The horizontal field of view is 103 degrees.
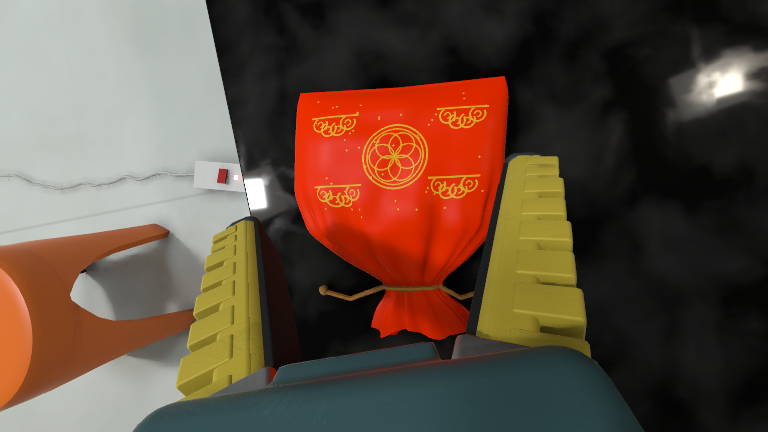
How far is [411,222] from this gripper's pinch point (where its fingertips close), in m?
0.035

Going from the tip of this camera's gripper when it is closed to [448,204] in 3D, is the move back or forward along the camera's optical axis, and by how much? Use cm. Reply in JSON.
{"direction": "forward", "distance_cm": 3.2}

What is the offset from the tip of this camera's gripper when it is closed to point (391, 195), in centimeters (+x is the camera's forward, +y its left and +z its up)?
(3.4, -0.5, 1.1)

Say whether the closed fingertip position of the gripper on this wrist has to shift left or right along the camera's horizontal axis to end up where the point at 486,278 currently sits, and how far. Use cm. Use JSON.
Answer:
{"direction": "right", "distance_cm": 2.6}

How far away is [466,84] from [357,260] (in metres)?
0.121

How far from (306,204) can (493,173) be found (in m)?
0.109

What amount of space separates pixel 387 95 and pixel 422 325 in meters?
0.138

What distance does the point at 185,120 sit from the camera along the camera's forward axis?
68.1 centimetres

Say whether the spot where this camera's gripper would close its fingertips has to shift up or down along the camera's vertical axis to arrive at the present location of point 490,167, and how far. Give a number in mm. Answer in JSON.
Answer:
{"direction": "up", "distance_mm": 26}

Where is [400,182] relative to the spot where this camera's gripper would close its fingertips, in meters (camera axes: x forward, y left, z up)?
(0.034, -0.010, 0.018)

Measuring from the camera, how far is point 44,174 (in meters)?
0.731

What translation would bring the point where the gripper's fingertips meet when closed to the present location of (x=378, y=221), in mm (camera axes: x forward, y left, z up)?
(36, 2, -4)

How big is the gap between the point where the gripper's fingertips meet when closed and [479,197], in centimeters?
6.2

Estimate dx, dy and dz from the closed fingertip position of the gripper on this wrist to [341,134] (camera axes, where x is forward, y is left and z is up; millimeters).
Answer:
(37, 23, 46)

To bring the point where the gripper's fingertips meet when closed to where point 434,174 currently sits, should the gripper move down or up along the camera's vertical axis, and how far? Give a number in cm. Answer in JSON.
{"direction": "up", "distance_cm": 2.2}

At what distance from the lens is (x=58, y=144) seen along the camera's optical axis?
0.726 m

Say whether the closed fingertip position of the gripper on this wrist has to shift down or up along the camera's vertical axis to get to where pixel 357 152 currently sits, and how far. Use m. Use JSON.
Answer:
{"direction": "up", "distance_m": 0.035}

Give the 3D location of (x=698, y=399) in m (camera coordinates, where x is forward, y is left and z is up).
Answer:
(0.176, -0.179, -0.104)

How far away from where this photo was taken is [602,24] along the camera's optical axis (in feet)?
0.597

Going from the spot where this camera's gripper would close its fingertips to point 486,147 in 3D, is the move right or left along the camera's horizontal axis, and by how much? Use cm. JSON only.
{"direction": "right", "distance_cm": 5.8}
